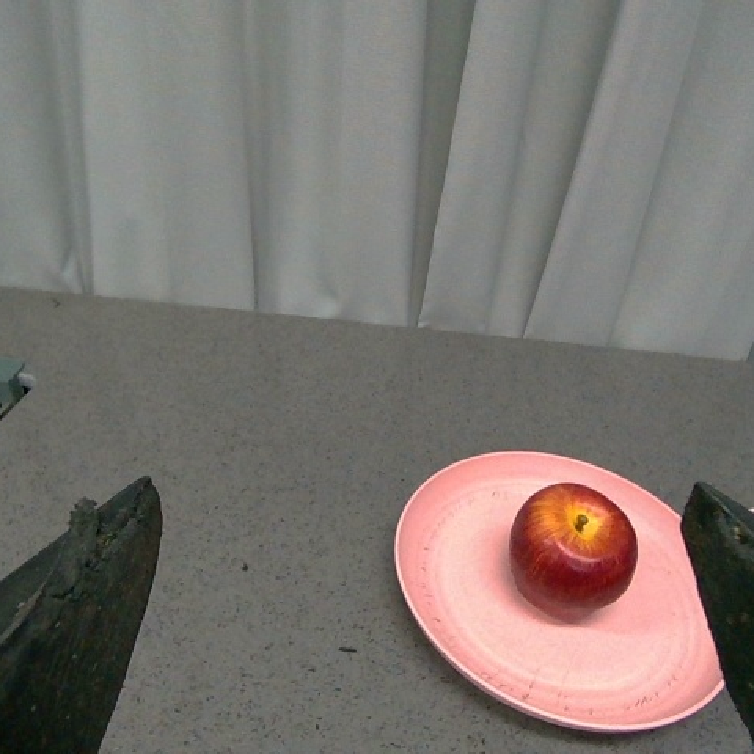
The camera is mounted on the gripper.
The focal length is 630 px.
Measured along the approach axis, the fingertips are short of the apple by 20 cm.
Measured along the approach axis, the fingertips are short of the plate at 627,668 by 17 cm.
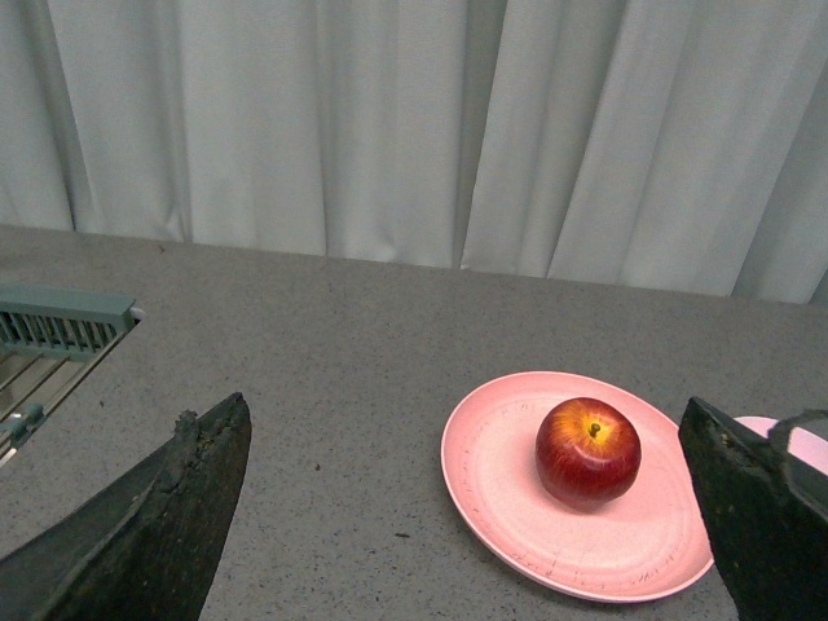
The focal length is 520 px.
Measured along the approach axis, the fingertips are short of the plate at 642,549 by 17 cm.
Measured along the approach axis, the fingertips are short of the apple by 21 cm.
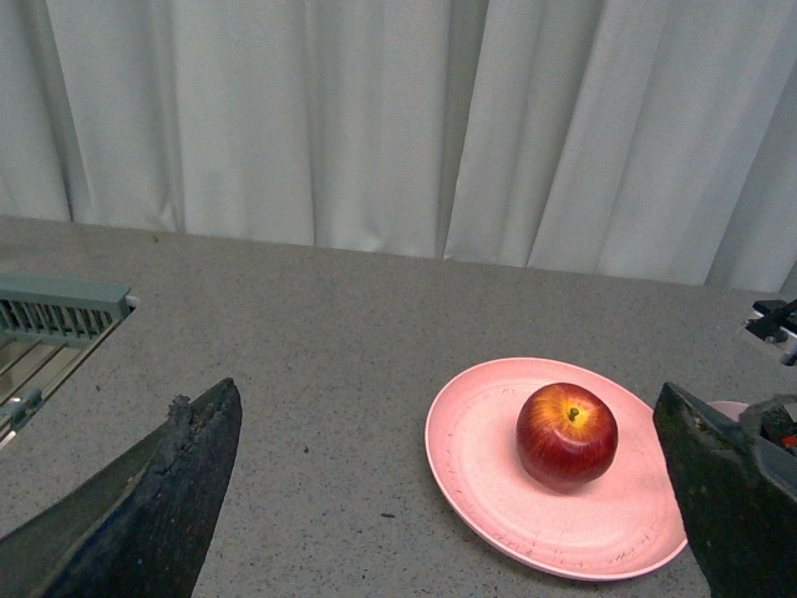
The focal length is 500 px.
Measured along the approach axis, the fingertips are short of the plate at 610,530 by 17 cm.
Measured along the approach axis, the fingertips are short of the apple by 20 cm.
